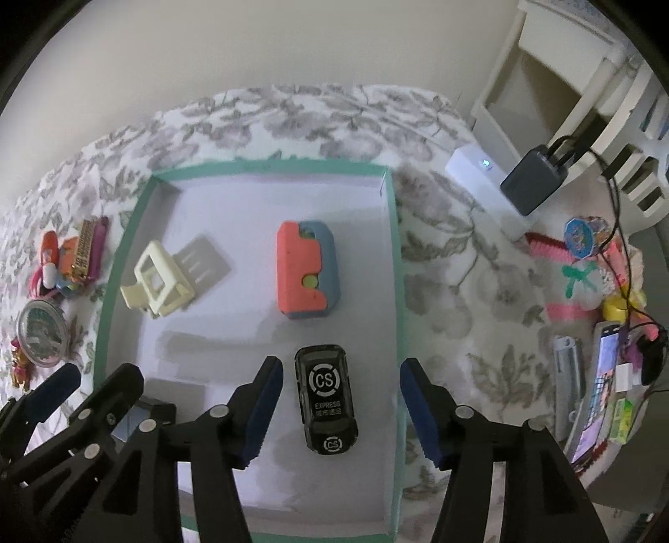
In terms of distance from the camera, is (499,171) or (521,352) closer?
(521,352)

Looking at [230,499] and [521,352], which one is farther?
[521,352]

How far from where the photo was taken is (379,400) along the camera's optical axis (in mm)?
162

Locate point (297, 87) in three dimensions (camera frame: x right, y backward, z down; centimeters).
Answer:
(-5.9, -28.0, -30.0)

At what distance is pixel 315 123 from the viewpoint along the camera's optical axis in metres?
0.248

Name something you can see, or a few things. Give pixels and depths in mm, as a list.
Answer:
- black toy car (326,403): 134 mm
- grey charger (535,184): 162 mm
- red-and-blue block (307,272): 165 mm
- green-rimmed tray (395,272): 171 mm

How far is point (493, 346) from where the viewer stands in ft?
0.594

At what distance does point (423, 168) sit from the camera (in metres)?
0.236

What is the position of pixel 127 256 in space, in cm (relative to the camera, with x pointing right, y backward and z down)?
(-18.0, -16.3, -3.2)

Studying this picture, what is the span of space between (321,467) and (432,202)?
240 millimetres

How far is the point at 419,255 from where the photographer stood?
0.201 metres

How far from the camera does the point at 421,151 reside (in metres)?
0.246

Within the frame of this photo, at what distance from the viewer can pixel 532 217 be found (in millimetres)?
197

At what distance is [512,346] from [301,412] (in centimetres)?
17.9

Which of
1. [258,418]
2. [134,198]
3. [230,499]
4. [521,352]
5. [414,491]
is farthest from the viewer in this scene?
[134,198]

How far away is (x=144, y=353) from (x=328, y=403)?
0.489ft

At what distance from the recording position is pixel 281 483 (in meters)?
0.138

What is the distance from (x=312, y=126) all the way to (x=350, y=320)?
0.222 meters
